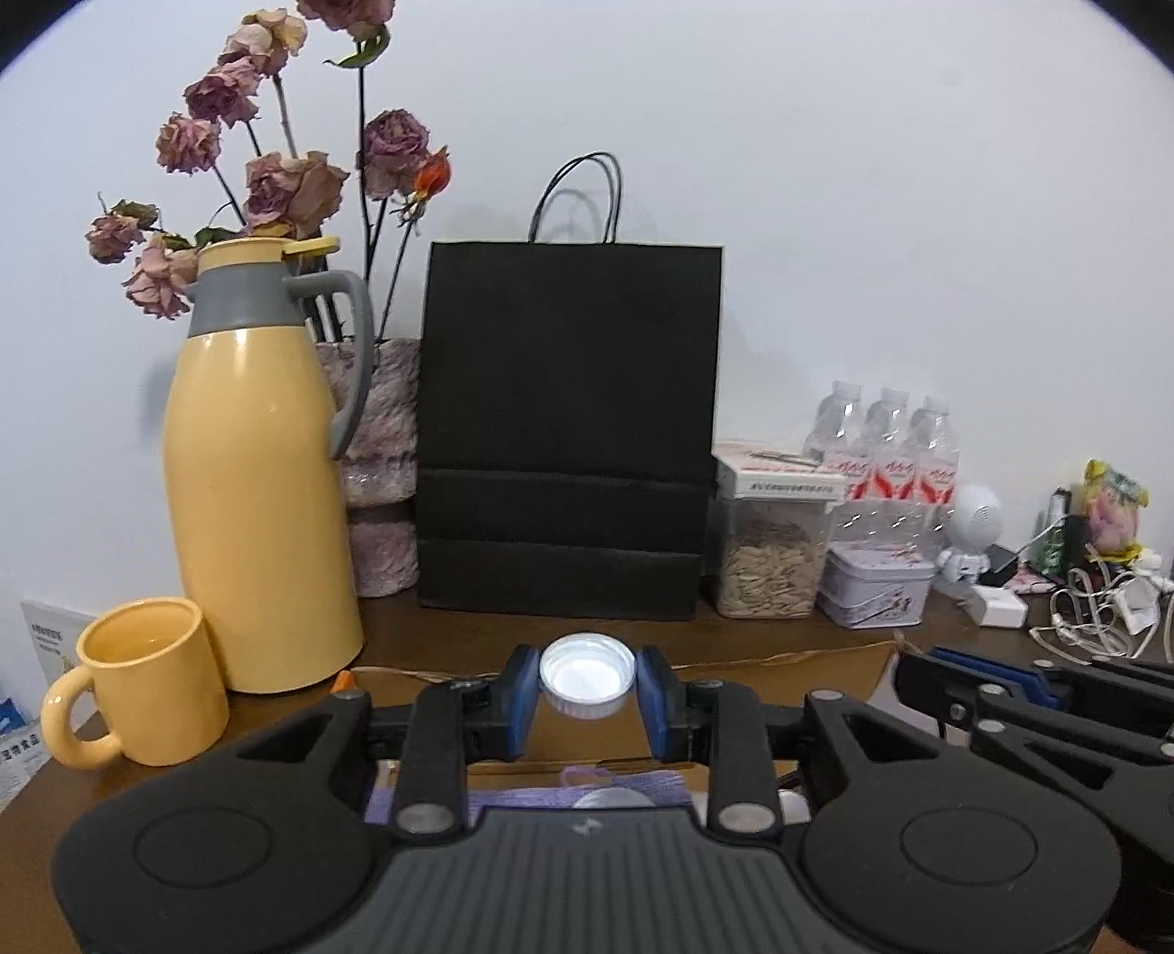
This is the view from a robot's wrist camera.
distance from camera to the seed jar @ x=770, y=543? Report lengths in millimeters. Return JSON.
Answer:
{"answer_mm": 465}
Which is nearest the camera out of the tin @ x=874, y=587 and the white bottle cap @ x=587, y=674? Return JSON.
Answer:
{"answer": "white bottle cap"}
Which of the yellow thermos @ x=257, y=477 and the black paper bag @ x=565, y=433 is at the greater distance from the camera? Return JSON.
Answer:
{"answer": "black paper bag"}
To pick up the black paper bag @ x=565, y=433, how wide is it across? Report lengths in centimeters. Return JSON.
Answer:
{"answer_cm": 25.1}
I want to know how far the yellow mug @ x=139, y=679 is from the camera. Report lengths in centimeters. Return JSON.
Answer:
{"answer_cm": 22.3}
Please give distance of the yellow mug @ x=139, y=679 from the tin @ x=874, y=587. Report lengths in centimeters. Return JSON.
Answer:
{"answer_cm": 57.4}
